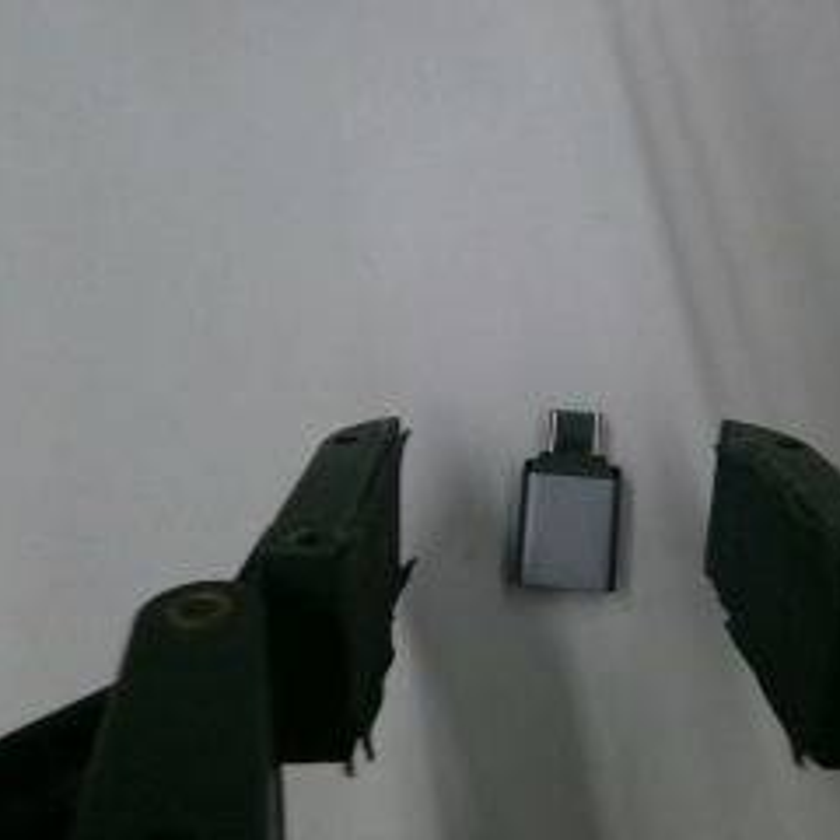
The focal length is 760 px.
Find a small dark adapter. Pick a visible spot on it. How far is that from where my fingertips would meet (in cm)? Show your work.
Where the fingertips would meet: pixel (542, 464), depth ≈ 11.2 cm
Small dark adapter: pixel (572, 481), depth ≈ 11.2 cm
Ahead = object depth − fingertip depth = 11.2 − 11.2 = 0.0 cm
Right of the fingertips ≈ 0.4 cm
Down from the fingertips ≈ 0.3 cm
Total distance = √(ahead² + right² + down²) = √(0.0² + 0.4² + 0.3²) = 0.5 cm
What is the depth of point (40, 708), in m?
0.115
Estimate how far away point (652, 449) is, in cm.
11.9
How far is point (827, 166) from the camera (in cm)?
12.8
